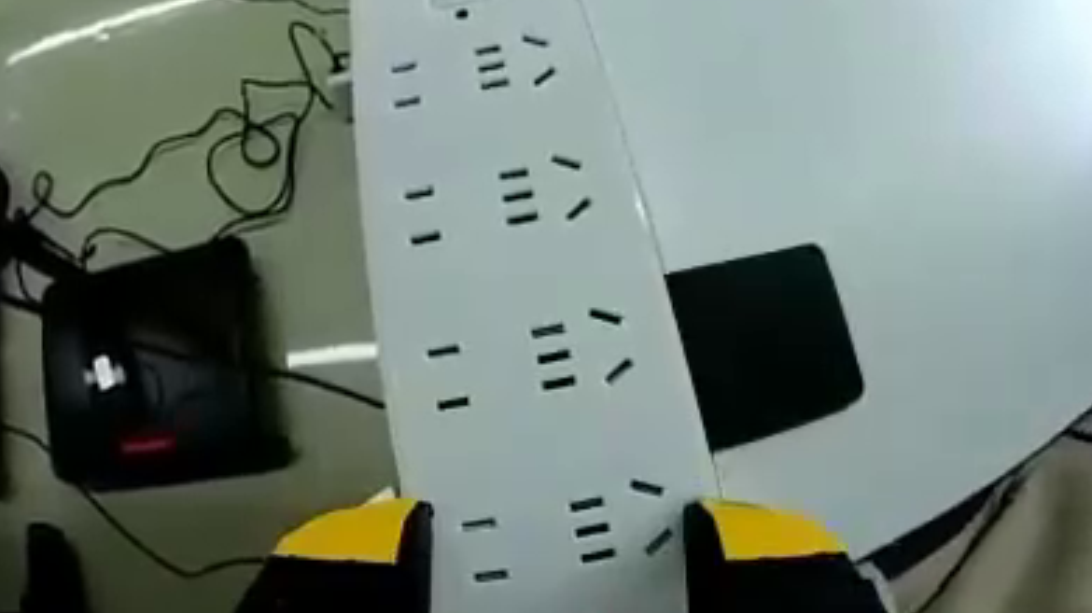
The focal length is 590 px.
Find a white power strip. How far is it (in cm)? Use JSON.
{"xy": [533, 368], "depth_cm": 13.6}
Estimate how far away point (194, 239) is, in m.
0.896
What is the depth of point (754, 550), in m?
0.081
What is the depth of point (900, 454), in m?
0.147
